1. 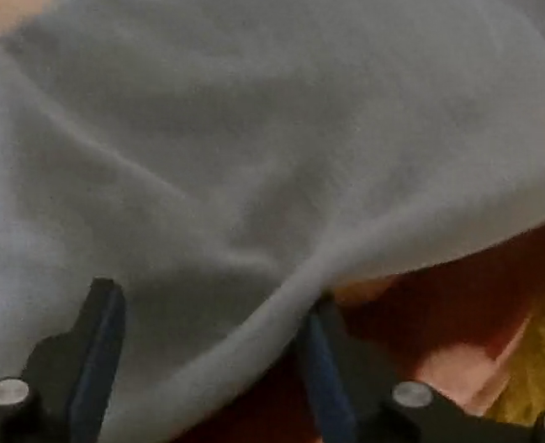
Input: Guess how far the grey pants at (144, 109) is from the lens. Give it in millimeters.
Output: 164
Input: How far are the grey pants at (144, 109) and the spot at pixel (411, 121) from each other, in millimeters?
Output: 103
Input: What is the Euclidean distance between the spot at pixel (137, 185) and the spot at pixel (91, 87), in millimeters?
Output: 38
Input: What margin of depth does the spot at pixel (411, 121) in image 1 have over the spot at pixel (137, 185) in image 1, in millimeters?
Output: 42
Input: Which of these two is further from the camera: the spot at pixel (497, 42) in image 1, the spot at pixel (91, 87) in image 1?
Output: spot at pixel (497, 42) in image 1
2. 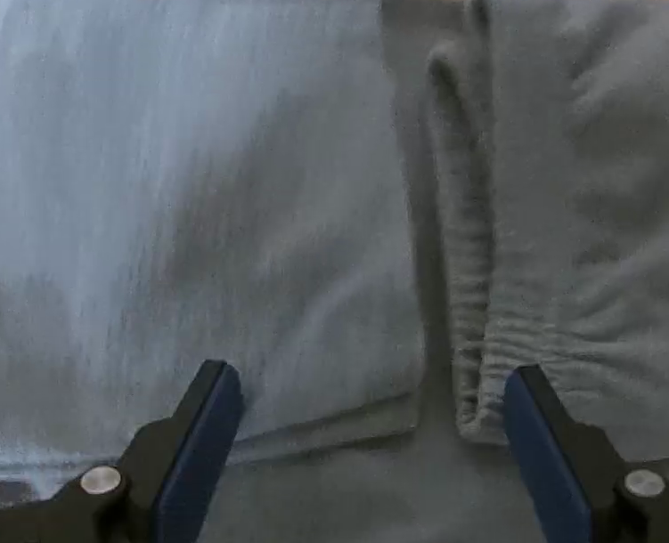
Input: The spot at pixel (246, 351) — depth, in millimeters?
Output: 137
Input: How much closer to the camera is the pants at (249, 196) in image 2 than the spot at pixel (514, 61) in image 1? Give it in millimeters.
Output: 74
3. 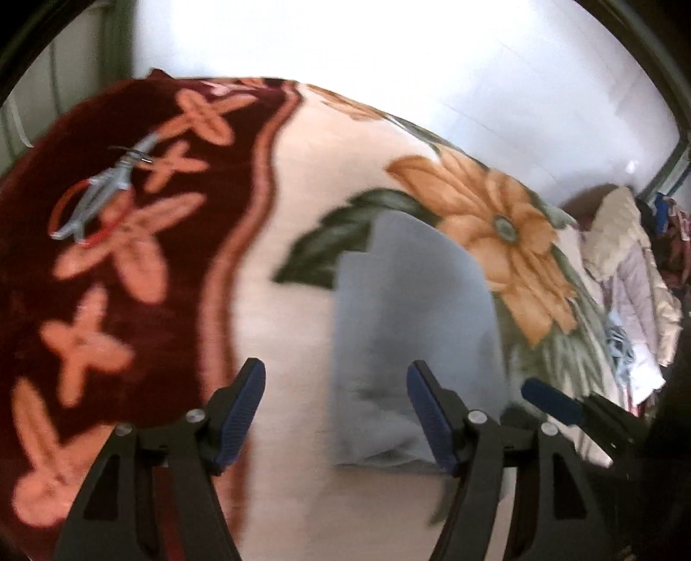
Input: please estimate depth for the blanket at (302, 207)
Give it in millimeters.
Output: 286
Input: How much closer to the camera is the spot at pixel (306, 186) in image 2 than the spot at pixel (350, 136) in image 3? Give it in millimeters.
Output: 217
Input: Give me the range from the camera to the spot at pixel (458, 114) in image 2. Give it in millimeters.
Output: 160
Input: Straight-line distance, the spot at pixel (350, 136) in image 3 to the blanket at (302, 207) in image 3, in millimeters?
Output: 190
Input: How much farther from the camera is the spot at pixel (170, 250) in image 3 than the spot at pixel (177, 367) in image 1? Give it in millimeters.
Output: 59
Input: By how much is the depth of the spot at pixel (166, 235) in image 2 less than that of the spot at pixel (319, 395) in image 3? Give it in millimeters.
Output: 35
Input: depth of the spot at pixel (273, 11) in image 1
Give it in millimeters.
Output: 191
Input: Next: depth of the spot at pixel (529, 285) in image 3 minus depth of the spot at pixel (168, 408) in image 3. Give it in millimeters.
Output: 221
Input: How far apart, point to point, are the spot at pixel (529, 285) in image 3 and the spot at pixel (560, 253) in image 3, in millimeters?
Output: 261
